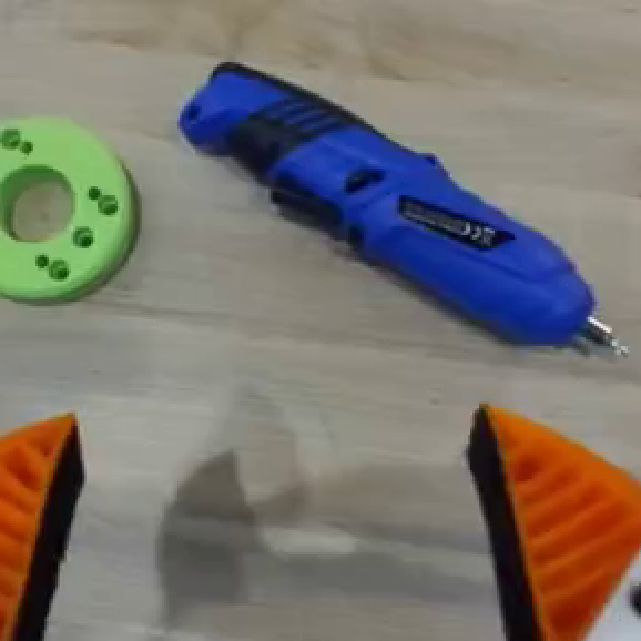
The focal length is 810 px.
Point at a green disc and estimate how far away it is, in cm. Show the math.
Position in the image: (34, 151)
Opposite edges: (39, 118), (39, 300)
Size in pixels = 300 - 118 = 182 px
Real size ≈ 8.8 cm
Depth = focal length × real size / size in pixels = 810 × 8.8 / 182 = 39.2 cm
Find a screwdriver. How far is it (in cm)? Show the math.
Position in the image: (369, 189)
Opposite edges: (197, 93), (608, 326)
Size in pixels = √((608 - 197)² + (326 - 93)²) = 472 px
Real size ≈ 22.2 cm
Depth = focal length × real size / size in pixels = 810 × 22.2 / 472 = 38.1 cm
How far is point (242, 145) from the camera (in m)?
0.372
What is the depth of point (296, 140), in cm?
36.4
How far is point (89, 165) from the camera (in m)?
0.382
